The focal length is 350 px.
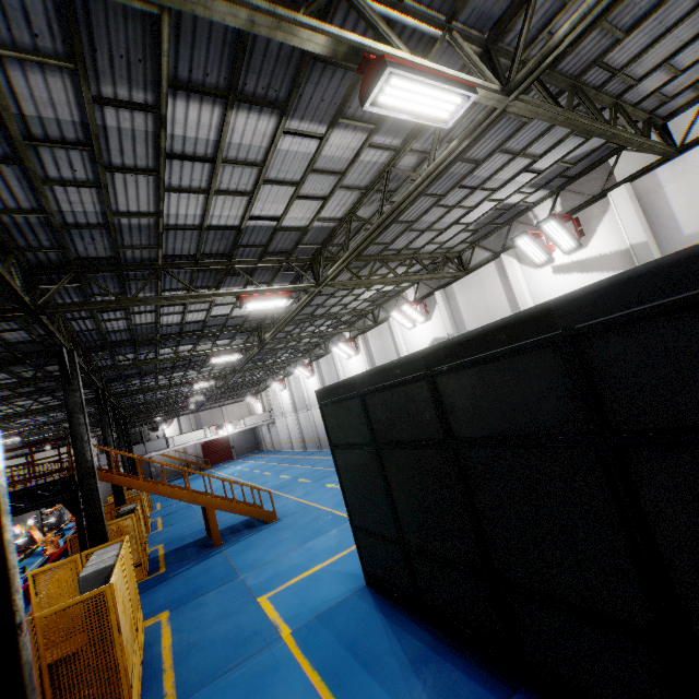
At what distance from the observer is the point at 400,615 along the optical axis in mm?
6555

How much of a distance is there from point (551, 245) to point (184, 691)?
15.6 meters

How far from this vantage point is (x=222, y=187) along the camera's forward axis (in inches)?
295

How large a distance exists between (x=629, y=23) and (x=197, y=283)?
12.1m

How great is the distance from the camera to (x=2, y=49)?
161 inches

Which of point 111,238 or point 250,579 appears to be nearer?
point 111,238

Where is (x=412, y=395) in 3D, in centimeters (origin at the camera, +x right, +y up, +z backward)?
(99, -73, -552)

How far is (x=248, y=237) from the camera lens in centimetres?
977

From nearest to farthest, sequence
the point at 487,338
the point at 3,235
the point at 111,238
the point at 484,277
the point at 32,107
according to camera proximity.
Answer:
the point at 487,338 → the point at 32,107 → the point at 3,235 → the point at 111,238 → the point at 484,277

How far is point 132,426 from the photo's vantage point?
4400cm

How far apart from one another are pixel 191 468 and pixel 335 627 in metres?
48.7

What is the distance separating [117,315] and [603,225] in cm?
1670

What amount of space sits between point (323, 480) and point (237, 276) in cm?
1309

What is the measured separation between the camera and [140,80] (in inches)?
193

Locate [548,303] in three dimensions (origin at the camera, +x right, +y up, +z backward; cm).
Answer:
(196, 46, -345)

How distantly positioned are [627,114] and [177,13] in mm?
9713

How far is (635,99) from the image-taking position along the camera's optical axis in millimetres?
8508

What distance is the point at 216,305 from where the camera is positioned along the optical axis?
14.1 meters

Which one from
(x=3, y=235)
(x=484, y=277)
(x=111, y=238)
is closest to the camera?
(x=3, y=235)

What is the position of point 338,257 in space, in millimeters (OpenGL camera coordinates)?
(-352, 2832, -10727)

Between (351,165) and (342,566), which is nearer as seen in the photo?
(351,165)

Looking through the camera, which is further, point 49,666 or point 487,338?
point 49,666

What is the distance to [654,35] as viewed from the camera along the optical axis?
21.9 ft
